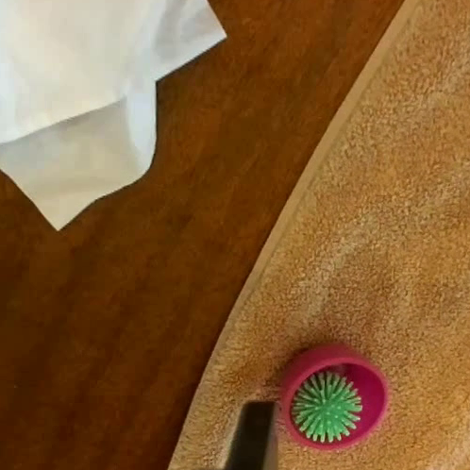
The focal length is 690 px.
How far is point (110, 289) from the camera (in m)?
0.344
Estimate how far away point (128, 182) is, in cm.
31.5
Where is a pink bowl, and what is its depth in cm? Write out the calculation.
Position in the image: (333, 357)
Edge pixels: (281, 396), (388, 396)
Span in pixels = 388 − 281 = 107 px
Actual span ≈ 5.9 cm
Distance from the camera = focal length × actual span ÷ span in pixels = 690 × 5.9 ÷ 107 = 38.0 cm
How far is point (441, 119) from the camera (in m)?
0.345
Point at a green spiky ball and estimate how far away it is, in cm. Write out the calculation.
Position in the image: (325, 409)
Edge pixels: (300, 430), (352, 384)
Span in pixels = √((352 − 300)² + (430 − 384)²) = 69 px
Actual span ≈ 3.7 cm
Distance from the camera = focal length × actual span ÷ span in pixels = 690 × 3.7 ÷ 69 = 37.0 cm
